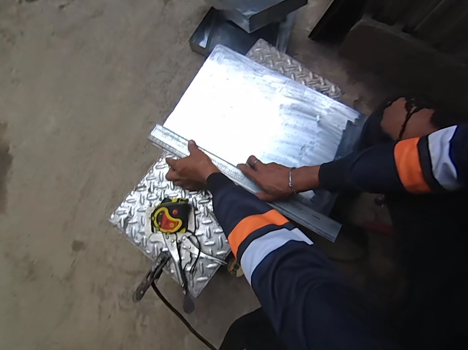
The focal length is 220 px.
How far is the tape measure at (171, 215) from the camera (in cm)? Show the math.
Edges: (150, 215), (189, 215)
Actual span ~ 9.2 cm
Span in pixels = 189 - 150 = 39 px
Distance = focal length * actual span / span in pixels = 220 * 9.2 / 39 = 51.9 cm
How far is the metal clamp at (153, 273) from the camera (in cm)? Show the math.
Edges: (168, 251), (135, 302)
Actual span ~ 15.0 cm
Span in pixels = sqrt((168 - 135)**2 + (302 - 251)**2) = 61 px
Distance = focal length * actual span / span in pixels = 220 * 15.0 / 61 = 54.1 cm
